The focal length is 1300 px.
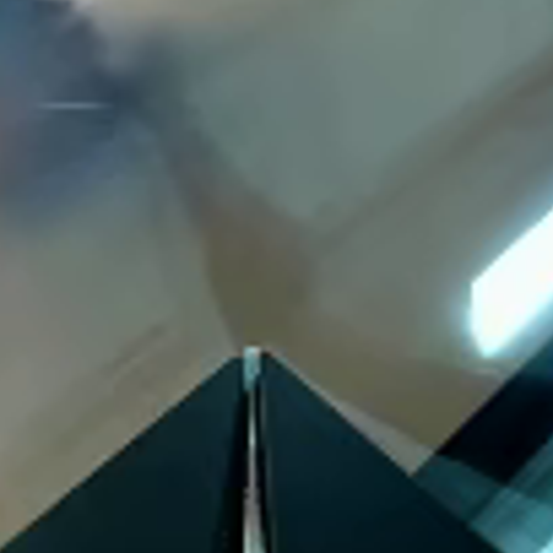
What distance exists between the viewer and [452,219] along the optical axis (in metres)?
0.504

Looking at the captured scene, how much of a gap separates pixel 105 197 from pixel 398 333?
0.503 ft

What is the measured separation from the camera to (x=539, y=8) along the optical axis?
1.694 feet

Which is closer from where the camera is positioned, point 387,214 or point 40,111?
point 40,111

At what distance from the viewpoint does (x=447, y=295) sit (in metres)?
0.512

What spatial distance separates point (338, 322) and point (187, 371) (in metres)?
0.072

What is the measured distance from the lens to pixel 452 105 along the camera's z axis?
0.488 m

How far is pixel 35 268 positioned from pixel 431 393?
20.2 centimetres

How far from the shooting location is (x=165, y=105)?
0.392m

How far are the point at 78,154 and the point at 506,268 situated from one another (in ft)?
0.735

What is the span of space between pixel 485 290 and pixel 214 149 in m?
0.164

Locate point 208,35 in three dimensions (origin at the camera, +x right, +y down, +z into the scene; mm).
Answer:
(-21, -74, 398)

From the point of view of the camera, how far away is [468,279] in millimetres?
519

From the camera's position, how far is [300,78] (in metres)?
0.429

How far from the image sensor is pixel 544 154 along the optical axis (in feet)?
1.770

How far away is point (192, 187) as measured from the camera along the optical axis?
40.6cm

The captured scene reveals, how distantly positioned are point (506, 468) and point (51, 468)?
0.815 feet

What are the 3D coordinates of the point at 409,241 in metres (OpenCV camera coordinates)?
(0.050, -0.013, 0.488)

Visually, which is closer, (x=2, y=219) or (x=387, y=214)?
(x=2, y=219)

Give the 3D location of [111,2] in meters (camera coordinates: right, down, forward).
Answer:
(-0.048, -0.079, 0.371)

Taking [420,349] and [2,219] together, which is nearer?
[2,219]
